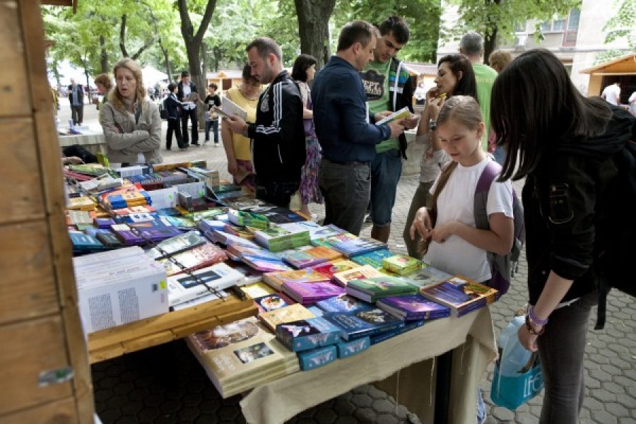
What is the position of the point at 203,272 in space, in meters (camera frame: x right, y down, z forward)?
(-0.44, 0.23, 1.79)

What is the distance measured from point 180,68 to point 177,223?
4195cm

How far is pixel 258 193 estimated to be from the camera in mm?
3480

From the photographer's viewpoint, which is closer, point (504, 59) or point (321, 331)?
point (321, 331)

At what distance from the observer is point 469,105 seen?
6.80ft

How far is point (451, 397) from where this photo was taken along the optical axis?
6.61ft

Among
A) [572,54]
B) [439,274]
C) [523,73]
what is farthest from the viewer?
[572,54]

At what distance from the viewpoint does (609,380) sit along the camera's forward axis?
2.74 m

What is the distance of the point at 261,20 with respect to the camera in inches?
1054

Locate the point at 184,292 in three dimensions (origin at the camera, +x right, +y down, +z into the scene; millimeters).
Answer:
(-447, 269, 1580)

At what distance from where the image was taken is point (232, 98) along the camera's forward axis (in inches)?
168

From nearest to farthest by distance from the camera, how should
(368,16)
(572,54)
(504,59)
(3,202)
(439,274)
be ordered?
(3,202)
(439,274)
(504,59)
(368,16)
(572,54)

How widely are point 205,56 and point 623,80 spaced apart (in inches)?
695

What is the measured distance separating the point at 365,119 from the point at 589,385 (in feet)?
6.65

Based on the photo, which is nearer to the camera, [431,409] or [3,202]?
[3,202]

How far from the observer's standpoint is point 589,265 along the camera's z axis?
1.38 meters

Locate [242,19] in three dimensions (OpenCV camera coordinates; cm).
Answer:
(-467, -1183, 2895)

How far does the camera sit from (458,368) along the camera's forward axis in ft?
6.52

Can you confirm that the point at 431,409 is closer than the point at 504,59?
Yes

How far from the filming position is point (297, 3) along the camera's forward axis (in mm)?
6051

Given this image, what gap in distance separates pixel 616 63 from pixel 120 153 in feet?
58.9

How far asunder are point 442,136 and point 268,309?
42.2 inches

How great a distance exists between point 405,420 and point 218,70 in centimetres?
3964
